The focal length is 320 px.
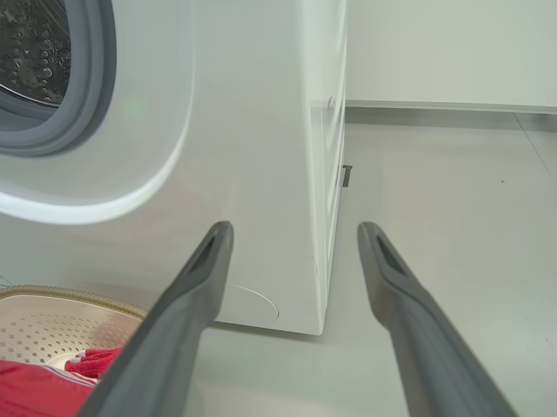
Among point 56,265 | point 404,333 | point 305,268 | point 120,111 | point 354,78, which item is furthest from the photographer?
point 354,78

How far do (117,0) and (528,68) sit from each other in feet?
2.795

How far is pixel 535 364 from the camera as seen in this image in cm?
39.2

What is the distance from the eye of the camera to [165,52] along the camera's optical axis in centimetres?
22.8

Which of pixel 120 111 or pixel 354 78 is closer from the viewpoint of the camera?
pixel 120 111

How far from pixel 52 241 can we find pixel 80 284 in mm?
101

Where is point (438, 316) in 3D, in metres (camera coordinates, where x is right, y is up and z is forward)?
(0.038, -0.026, 0.073)

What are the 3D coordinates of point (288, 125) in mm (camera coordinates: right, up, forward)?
(7, 58, 227)

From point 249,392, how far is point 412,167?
23.55 inches

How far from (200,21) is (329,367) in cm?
42.1

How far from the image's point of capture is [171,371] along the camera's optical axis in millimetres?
62

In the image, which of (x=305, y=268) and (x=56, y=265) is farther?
(x=56, y=265)

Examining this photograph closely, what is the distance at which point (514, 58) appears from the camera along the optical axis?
2.295 ft

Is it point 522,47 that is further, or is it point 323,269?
point 522,47

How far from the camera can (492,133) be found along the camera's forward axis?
82.3 centimetres

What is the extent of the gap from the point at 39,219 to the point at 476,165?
0.826 metres

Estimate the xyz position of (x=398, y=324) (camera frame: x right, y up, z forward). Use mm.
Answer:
(30, -29, 76)

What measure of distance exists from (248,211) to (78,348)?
37.7 centimetres

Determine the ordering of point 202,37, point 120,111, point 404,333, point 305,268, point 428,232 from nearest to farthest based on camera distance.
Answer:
point 404,333 < point 202,37 < point 120,111 < point 305,268 < point 428,232

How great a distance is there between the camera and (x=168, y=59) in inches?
9.07

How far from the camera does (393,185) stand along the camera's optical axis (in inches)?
27.80

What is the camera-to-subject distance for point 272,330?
475mm

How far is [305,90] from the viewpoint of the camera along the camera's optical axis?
211 mm
